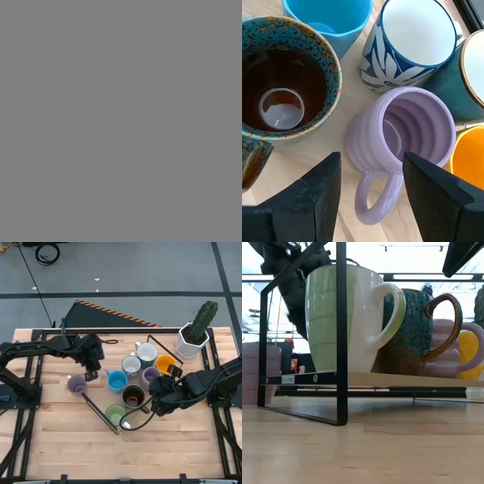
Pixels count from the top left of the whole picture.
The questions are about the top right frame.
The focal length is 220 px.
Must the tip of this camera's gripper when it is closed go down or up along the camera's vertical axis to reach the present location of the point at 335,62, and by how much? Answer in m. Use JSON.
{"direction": "up", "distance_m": 0.068}

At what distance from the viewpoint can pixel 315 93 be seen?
8.99 inches

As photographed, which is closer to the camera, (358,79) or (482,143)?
(482,143)

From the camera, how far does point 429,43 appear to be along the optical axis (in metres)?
0.229

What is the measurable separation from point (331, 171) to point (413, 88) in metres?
0.156

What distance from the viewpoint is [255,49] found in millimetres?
188

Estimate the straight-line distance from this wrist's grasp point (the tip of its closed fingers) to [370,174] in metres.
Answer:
0.158

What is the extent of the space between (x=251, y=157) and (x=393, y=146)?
0.186m

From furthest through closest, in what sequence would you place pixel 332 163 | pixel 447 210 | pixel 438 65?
pixel 438 65 → pixel 332 163 → pixel 447 210

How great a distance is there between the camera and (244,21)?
0.161 m

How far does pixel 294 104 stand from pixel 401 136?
146 mm

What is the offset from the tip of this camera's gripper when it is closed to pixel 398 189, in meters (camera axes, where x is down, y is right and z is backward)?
(0.042, 0.025, -0.086)

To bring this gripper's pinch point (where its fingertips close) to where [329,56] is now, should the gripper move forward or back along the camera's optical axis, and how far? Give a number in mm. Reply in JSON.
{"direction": "forward", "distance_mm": 75}

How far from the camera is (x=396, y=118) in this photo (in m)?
0.284

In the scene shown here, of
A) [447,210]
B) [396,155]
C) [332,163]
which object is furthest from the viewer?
[396,155]

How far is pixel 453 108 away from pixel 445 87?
2.6 centimetres

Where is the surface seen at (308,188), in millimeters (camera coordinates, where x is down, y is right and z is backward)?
(21, -17, -66)

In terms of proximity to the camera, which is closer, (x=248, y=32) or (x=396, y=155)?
(x=248, y=32)

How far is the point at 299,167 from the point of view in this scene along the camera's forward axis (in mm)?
299

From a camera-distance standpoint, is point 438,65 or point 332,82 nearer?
point 332,82

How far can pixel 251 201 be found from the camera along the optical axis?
0.275 metres

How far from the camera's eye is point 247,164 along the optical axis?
0.161 meters

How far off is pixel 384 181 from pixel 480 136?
5.48 inches

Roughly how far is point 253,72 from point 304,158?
127 millimetres

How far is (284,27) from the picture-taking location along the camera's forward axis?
0.178 metres

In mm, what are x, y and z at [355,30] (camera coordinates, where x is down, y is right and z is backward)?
(-91, -8, -219)

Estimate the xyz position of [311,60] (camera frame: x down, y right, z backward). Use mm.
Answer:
(-57, -49, -203)
